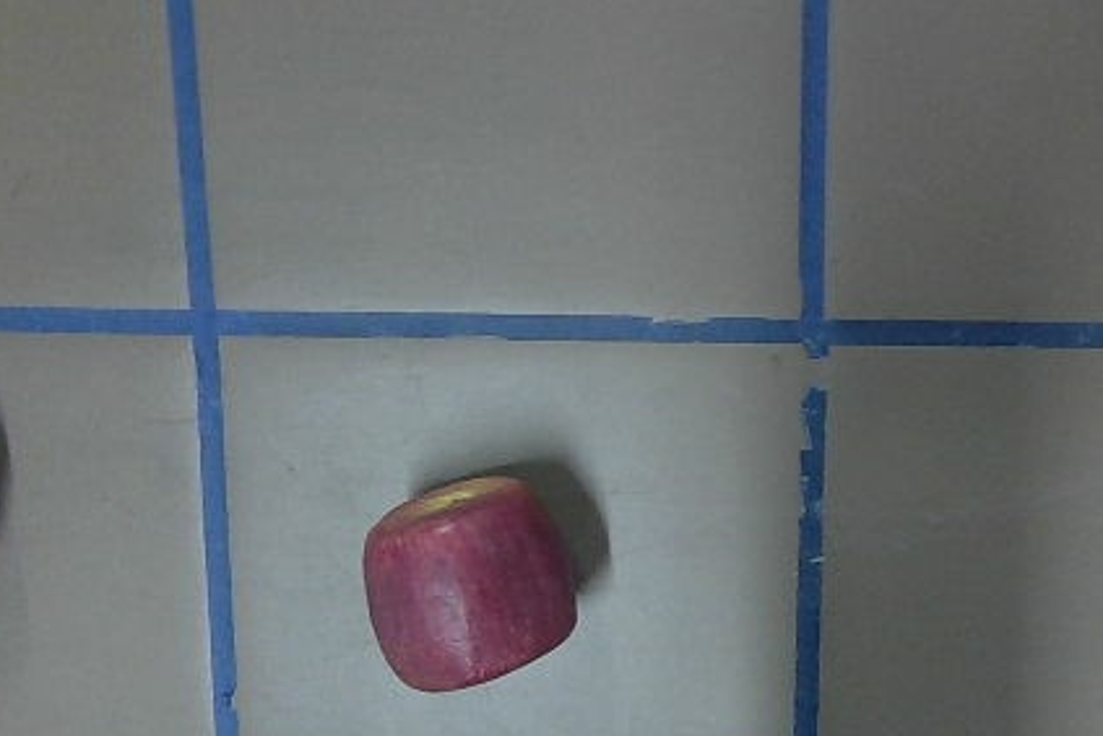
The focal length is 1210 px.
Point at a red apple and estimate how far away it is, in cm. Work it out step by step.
Position in the image: (469, 576)
Edges: (374, 613), (566, 549)
Size in pixels = √((566 − 374)² + (613 − 549)²) = 202 px
Real size ≈ 7.4 cm
Distance from the camera = focal length × real size / size in pixels = 1210 × 7.4 / 202 = 44.3 cm
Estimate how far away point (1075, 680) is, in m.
0.492
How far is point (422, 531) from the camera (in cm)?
43.3
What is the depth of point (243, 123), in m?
0.460
